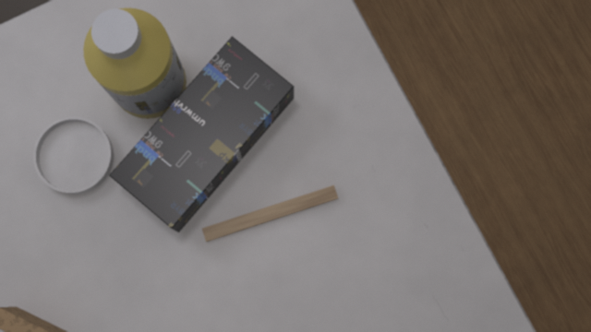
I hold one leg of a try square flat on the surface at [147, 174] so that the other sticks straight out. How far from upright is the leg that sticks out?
About 0 degrees.

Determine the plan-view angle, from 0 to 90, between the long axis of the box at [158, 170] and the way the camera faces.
About 37 degrees.

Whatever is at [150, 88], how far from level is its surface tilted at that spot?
About 89 degrees.

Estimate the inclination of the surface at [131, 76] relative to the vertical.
About 34 degrees.

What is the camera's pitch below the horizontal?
About 81 degrees.

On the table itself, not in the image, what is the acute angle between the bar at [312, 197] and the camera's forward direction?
About 69 degrees.

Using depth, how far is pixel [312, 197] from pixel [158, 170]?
About 12 centimetres.

